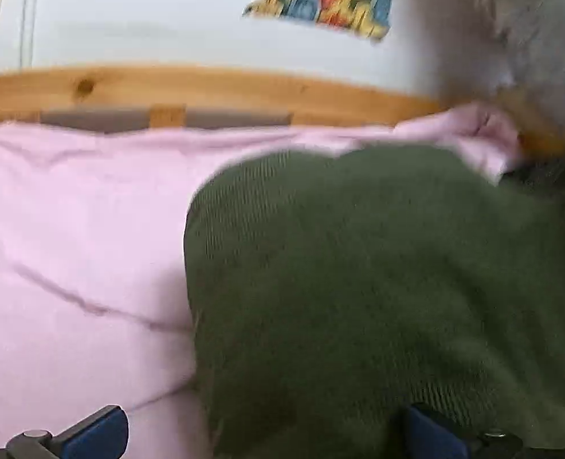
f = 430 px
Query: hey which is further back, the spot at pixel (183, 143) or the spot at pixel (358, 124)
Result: the spot at pixel (358, 124)
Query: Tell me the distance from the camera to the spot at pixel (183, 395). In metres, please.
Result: 0.280 m
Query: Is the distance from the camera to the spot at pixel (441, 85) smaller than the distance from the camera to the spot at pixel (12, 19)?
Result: no
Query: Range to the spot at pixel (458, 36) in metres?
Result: 0.718 m
